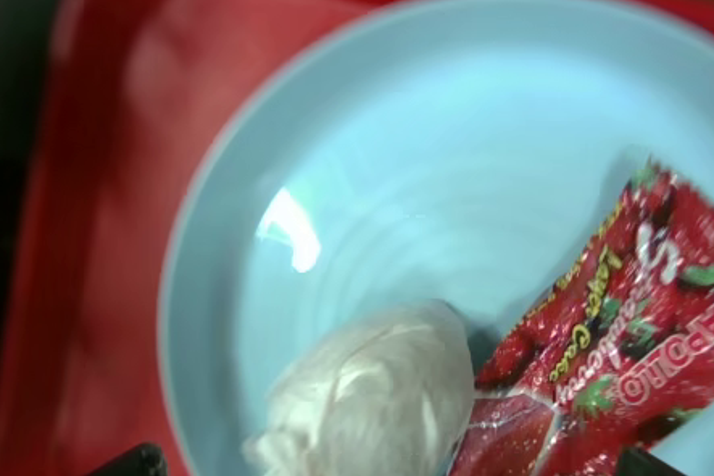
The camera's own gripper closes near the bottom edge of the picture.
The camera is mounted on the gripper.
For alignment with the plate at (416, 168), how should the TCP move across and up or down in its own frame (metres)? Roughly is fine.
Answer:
The gripper should go 0.01m to the right and 0.04m up.
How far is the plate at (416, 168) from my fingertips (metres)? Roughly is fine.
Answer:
It measures 0.09m.
